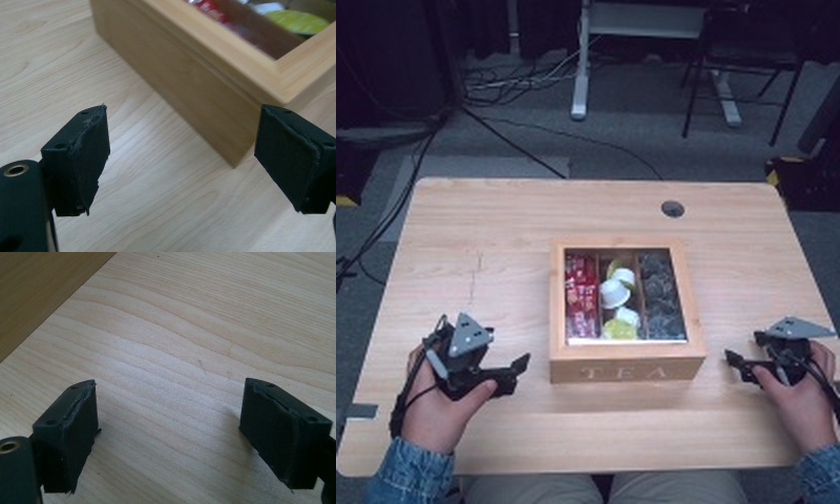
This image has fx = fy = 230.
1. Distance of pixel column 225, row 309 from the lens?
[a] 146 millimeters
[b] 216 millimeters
[a]
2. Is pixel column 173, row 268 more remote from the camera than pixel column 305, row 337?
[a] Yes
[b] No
[a]
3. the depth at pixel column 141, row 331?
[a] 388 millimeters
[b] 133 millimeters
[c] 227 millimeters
[b]
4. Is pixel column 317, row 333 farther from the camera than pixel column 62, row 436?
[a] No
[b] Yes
[b]
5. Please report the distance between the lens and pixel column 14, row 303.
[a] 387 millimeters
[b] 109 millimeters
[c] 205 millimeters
[b]
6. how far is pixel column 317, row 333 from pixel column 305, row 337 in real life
9 millimeters
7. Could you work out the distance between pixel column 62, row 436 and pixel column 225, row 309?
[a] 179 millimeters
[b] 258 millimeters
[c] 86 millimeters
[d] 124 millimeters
[d]
